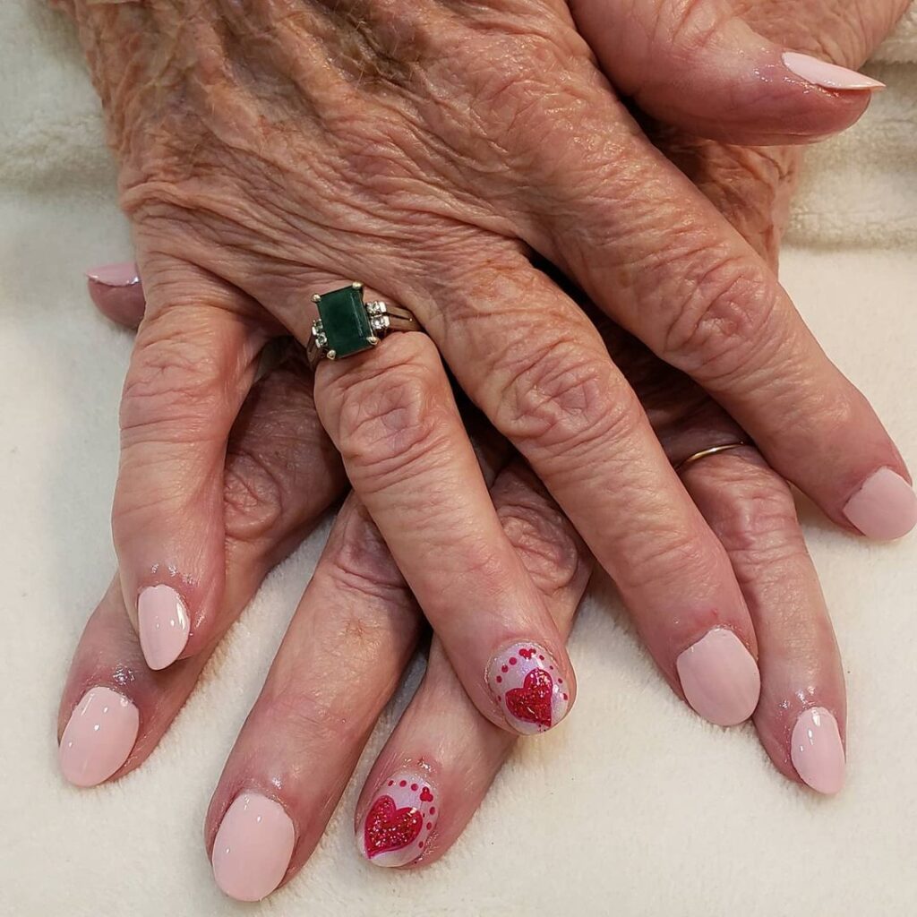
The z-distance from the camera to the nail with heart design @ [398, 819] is 25.1 centimeters.
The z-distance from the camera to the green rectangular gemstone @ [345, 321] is 27.8 centimeters.
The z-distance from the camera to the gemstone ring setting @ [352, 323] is 27.8 centimeters.
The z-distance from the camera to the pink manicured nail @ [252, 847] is 25.0 centimeters.
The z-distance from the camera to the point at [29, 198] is 34.2 centimeters.
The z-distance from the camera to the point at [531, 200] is 28.2 centimeters.
